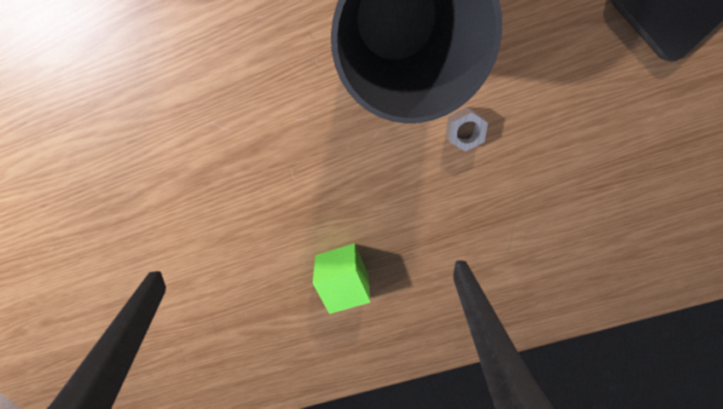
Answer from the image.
viewer distance to the spot at pixel (307,146) (m) = 0.316
the cup @ (414,54) observed depth (m) = 0.280
the nut @ (473,135) depth (from camera) (m) = 0.310
depth at the cube @ (341,279) (m) = 0.336
farther from viewpoint the spot at pixel (467,2) vs the spot at pixel (309,64) = spot at pixel (309,64)
